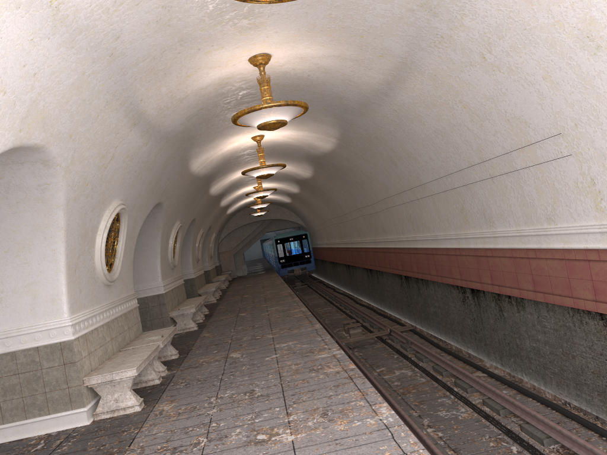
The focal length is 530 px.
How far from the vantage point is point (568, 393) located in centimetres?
651

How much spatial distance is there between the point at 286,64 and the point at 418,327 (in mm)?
7701

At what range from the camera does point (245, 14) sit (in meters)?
5.42

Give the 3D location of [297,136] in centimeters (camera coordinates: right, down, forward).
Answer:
(-14, -205, 1182)

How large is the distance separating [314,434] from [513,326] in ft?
14.6

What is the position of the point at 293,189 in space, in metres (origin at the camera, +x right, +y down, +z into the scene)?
(-0.40, -1.55, 21.36)

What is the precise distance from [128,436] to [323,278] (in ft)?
81.4

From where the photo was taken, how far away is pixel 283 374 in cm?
652

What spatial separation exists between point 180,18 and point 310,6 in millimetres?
1371

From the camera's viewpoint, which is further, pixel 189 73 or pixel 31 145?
pixel 189 73

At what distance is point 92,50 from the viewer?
14.4ft

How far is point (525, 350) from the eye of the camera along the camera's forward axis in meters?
7.43

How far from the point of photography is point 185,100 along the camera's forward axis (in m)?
7.17

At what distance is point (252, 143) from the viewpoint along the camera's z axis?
1225 centimetres

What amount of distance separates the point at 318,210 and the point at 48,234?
17.2 metres

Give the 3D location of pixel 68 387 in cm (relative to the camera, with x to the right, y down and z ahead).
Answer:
(-265, 181, 594)

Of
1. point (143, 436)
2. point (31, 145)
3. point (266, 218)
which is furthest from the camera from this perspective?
point (266, 218)

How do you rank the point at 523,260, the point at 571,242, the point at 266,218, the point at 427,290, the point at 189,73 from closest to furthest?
the point at 571,242, the point at 189,73, the point at 523,260, the point at 427,290, the point at 266,218

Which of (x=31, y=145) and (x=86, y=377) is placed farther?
(x=86, y=377)

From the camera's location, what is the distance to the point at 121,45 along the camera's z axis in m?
4.72

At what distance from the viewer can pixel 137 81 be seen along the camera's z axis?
559cm

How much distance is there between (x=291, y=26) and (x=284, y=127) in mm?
5066

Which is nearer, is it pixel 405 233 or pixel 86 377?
pixel 86 377
